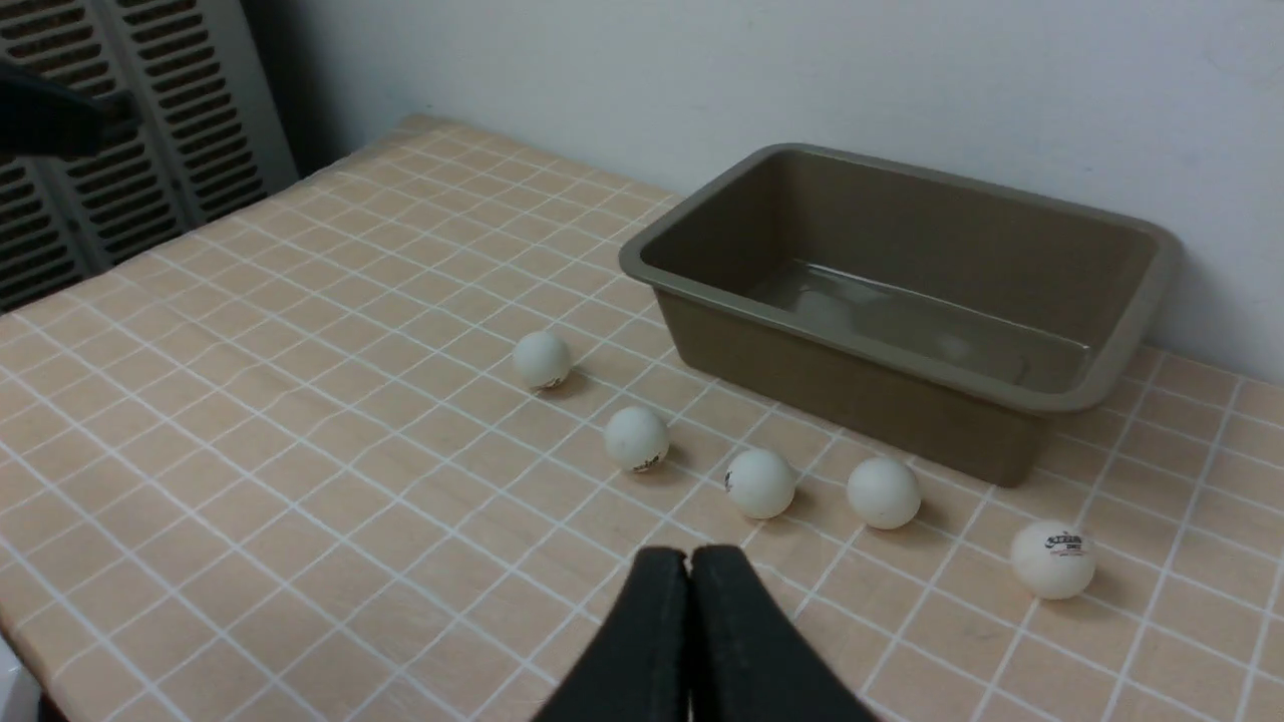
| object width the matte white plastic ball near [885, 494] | 40 millimetres |
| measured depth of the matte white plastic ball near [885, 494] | 492 millimetres |
